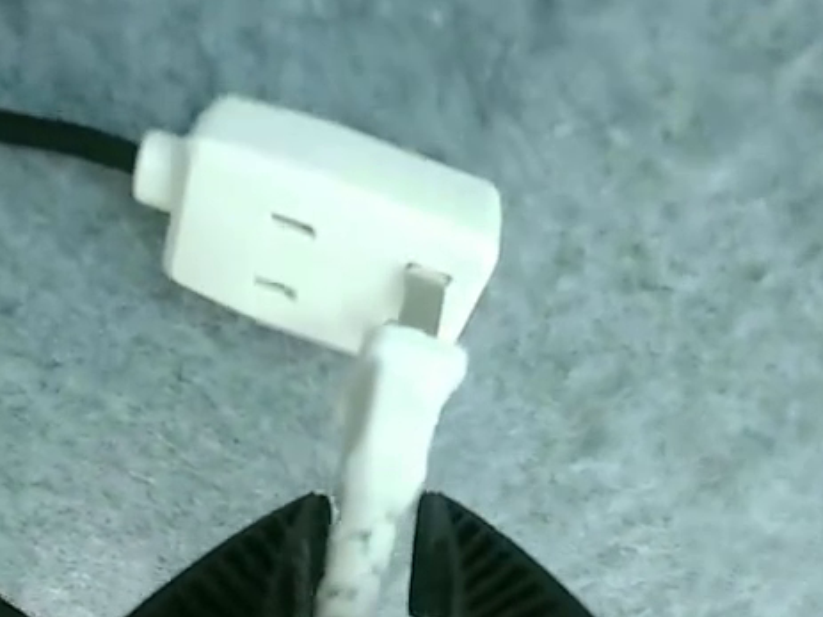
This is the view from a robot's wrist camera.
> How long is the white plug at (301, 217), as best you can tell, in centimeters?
5.7
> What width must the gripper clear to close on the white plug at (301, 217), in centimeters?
3.5
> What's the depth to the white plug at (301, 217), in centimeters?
12.1
